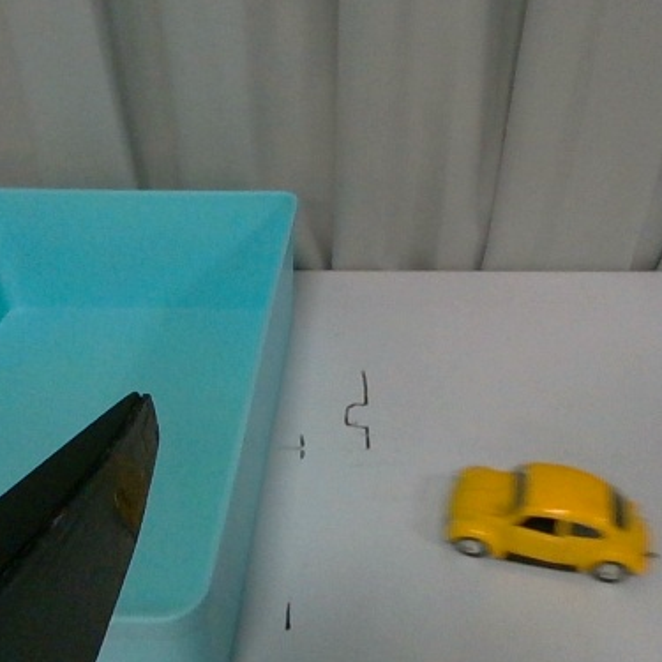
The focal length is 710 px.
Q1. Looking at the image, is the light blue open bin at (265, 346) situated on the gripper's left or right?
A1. left

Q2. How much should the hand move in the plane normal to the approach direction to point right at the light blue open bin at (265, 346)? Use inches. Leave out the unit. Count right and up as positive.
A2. [-2.5, -6.6]

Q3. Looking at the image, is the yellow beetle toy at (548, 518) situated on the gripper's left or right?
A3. right

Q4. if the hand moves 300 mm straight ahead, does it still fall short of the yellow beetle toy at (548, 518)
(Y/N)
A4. N.

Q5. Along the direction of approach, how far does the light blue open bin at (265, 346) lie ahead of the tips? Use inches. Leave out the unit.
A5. 9.0

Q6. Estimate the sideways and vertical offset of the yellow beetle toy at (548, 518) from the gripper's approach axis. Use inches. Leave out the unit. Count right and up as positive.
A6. [3.3, -8.9]

